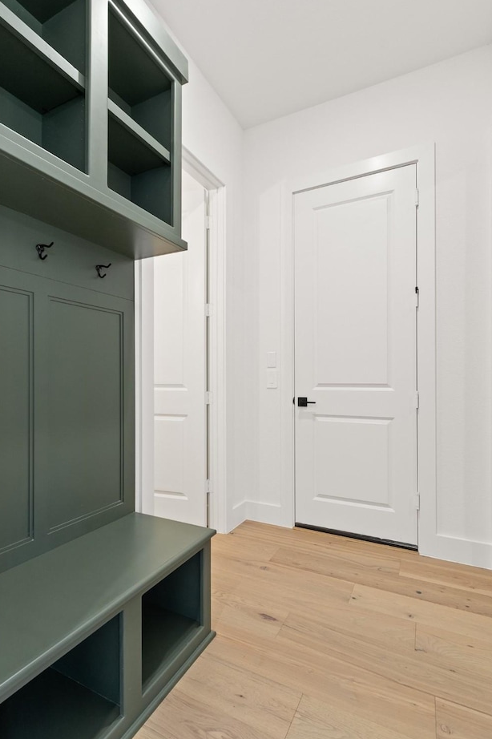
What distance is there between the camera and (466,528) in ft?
6.91

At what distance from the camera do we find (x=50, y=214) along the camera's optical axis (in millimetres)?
1231

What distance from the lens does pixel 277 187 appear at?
2.71m

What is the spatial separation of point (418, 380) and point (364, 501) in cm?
83

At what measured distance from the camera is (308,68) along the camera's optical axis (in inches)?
89.6

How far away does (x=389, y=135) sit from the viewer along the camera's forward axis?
2.37 meters

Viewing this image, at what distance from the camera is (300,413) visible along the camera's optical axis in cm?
263

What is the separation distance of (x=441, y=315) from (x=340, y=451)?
40.3 inches

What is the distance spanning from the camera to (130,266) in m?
1.72

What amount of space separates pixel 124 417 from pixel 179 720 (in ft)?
3.43

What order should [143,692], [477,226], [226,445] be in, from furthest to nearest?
1. [226,445]
2. [477,226]
3. [143,692]

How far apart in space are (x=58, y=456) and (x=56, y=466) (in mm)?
34

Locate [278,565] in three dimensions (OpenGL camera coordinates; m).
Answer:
(0.18, -1.06, -2.07)

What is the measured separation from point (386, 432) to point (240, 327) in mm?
1194

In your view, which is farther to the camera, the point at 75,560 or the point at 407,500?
the point at 407,500

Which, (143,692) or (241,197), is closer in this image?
(143,692)

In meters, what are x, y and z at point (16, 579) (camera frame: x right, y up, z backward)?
(-0.67, -0.62, -1.12)

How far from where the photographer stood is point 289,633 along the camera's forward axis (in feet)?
4.94

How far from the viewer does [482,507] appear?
81.7 inches

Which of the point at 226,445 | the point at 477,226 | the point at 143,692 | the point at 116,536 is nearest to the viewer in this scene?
the point at 143,692

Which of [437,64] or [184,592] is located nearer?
[184,592]

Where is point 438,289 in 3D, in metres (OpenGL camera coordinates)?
(1.10, 0.45, -2.20)

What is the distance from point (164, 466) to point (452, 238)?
232 centimetres
